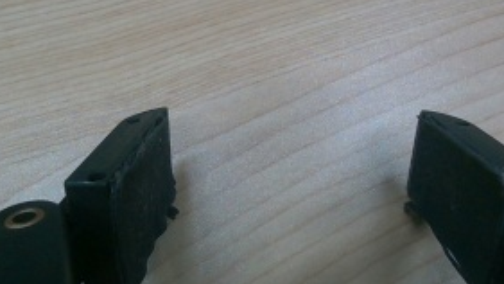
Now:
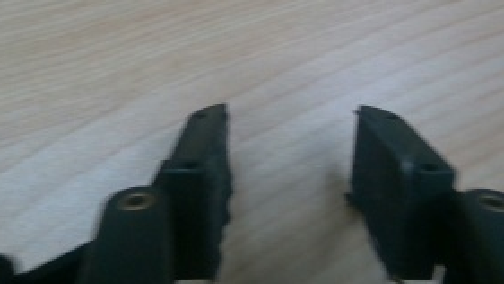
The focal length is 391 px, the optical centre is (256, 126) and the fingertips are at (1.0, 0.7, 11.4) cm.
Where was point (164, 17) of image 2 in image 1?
[199, 26]
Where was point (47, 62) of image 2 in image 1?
[80, 71]
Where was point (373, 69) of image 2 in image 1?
[419, 83]
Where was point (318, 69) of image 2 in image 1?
[361, 82]
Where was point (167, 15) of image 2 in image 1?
[205, 24]
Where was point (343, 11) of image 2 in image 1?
[386, 23]
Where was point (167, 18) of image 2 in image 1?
[204, 28]
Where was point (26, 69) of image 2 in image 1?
[58, 78]
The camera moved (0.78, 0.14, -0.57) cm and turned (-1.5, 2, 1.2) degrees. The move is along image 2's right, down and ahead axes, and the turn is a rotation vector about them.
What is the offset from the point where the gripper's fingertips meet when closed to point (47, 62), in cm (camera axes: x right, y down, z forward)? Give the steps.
Match in image 1: (80, 71)
Lens distortion: small, but the point shifts too little to triangulate reliably
Depth ≈ 12.6 cm
Right of the camera = (x - centre x) * depth / focal length = (47 - 256) * 12.6 / 391 = -6.7 cm
Down from the camera = (y - centre y) * depth / focal length = (62 - 126) * 12.6 / 391 = -2.1 cm
Offset = (right, down, depth) - fingertips = (-6.7, -2.1, 12.6) - (1.0, 0.7, 11.4) = (-7.7, -2.8, 1.2) cm
Between the fingers? no
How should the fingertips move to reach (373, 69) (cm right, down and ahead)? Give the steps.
Match in image 1: (419, 83)
Lens distortion: small
With the camera's turn undone = (419, 83) rotated by (1.5, -2, -1.2) degrees = (403, 70)
Parallax in x = 403 - 373 = 30 px
Pixels from centre = 403 - 256 = 147 px
Depth = (focal length * move right - pixels from centre * move ahead) / parallax = (391 * 0.78 - 147 * (-0.57)) / 30 = (304.98 - (-83.79)) / 30 = 388.77 / 30 = 13.0 cm
Right of the camera = (x - centre x) * depth / focal length = (373 - 256) * 13.0 / 391 = 3.9 cm
Down from the camera = (y - centre y) * depth / focal length = (69 - 126) * 13.0 / 391 = -1.9 cm
Offset = (right, down, depth) - fingertips = (3.9, -1.9, 13.0) - (1.0, 0.7, 11.4) = (2.9, -2.6, 1.6) cm
Between the fingers? no
